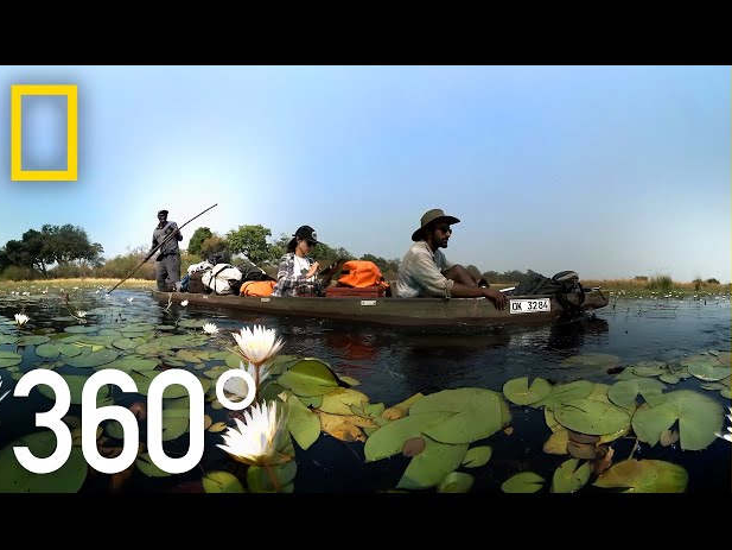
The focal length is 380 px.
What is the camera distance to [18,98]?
194cm

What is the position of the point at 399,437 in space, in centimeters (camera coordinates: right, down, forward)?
(12, 58, 133)

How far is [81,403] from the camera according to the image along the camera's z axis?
1.51m

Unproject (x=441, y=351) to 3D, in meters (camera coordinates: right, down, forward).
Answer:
(0.58, 0.58, 2.83)

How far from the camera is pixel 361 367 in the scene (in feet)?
7.75

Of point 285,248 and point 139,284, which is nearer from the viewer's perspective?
point 285,248

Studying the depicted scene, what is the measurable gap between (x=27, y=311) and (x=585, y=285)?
605cm

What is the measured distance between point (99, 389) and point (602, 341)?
3332 millimetres

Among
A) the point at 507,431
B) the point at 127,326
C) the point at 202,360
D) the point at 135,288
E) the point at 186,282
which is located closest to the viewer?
the point at 507,431

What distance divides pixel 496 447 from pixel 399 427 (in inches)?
14.1

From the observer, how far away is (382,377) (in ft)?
6.95

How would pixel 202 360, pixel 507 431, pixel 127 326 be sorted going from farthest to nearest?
pixel 127 326
pixel 202 360
pixel 507 431

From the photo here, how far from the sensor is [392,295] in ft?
14.3

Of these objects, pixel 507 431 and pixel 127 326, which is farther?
pixel 127 326

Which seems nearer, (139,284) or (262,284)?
(262,284)

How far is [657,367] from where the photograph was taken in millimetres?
2059

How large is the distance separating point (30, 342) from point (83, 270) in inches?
58.7

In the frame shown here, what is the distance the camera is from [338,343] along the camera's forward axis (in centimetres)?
314

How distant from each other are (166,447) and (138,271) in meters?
4.05

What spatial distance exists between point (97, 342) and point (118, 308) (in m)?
1.92

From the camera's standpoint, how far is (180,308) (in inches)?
169

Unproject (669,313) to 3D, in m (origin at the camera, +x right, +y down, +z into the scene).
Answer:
(3.67, 0.46, 4.48)

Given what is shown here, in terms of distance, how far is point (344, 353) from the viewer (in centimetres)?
282
